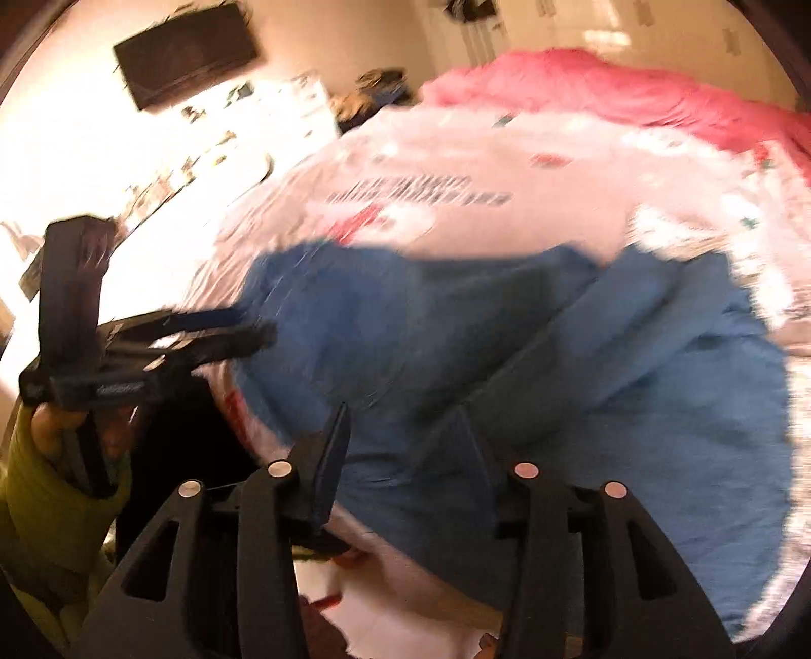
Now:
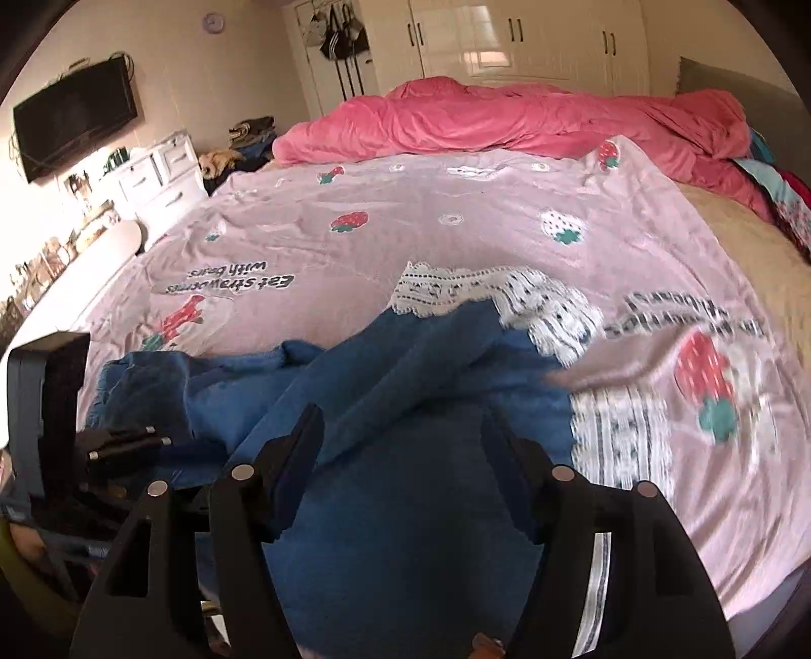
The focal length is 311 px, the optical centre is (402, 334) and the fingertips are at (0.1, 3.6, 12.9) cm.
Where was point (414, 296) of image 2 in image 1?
[652, 239]
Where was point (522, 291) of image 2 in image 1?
[744, 255]
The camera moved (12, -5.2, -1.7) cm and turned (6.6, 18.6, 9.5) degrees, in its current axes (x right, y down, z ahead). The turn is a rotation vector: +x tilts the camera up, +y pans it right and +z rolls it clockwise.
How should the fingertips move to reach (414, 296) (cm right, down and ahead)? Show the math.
Same point in image 1: (652, 239)
Lens distortion: too large to triangulate
Depth by eye ≈ 29.7 cm
Right of the camera = (x - centre x) · depth / focal length = (414 - 402) · 29.7 / 311 = 1.1 cm
Down from the camera = (y - centre y) · depth / focal length = (296 - 334) · 29.7 / 311 = -3.6 cm
From the fingertips = (right, down, depth) - fingertips = (1.1, -3.6, 29.7) - (0.1, 3.6, 12.9) = (1.0, -7.2, 16.8) cm
Is that point where the fingertips would close? no
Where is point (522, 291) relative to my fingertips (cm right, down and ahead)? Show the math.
Same point in image 1: (744, 255)
Lens distortion: too large to triangulate
Depth by eye ≈ 24.2 cm
Right of the camera ≈ 9.9 cm
Down from the camera ≈ -3.5 cm
From the fingertips = (right, down, depth) - fingertips = (9.9, -3.5, 24.2) - (0.1, 3.6, 12.9) = (9.8, -7.1, 11.3) cm
Is that point where the fingertips would close? no
